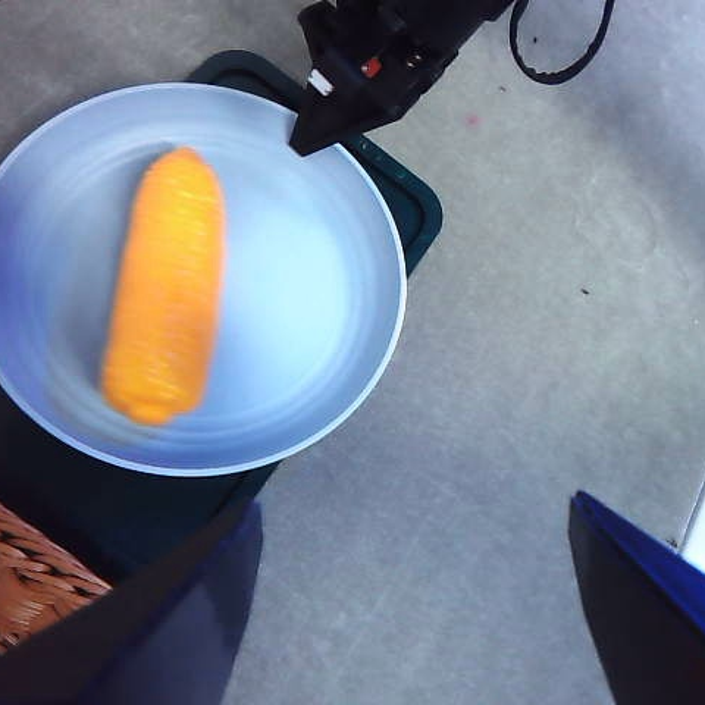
- Suppose the corn gets bumped rightward in the photo. Does that move it toward the centre? Return JSON.
- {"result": "yes"}
- From the viewpoint of someone looking out from the camera, is the brown wicker basket located at x=6, y=580 on their right or left? Return JSON.
- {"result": "left"}
- Does the corn fall inside the right half of the frame? Return JSON.
- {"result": "no"}
